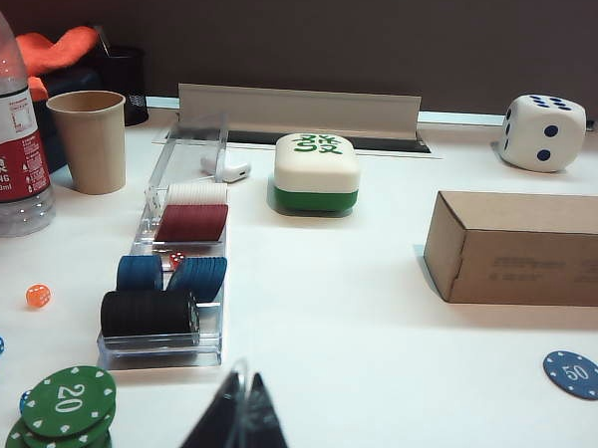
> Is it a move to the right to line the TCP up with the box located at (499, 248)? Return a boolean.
True
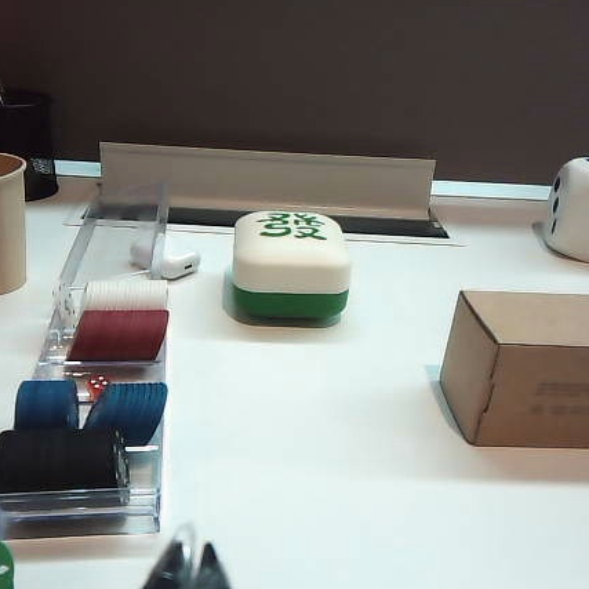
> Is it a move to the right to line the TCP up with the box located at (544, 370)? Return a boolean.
True
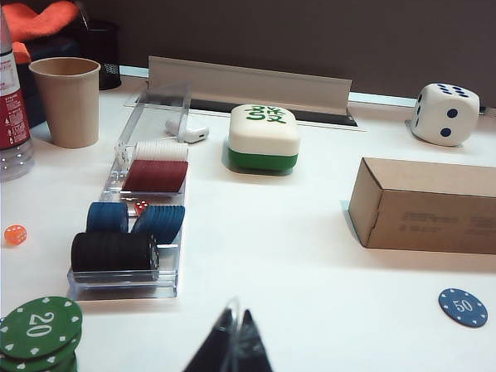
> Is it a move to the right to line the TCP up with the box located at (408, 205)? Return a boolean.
True
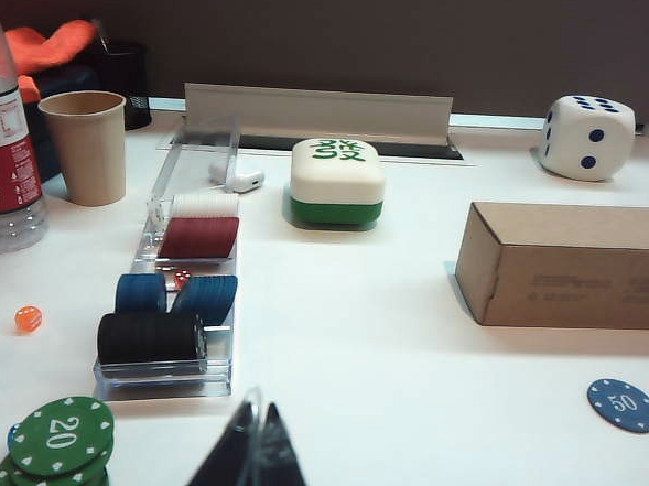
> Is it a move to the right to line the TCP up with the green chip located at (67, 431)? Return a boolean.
False
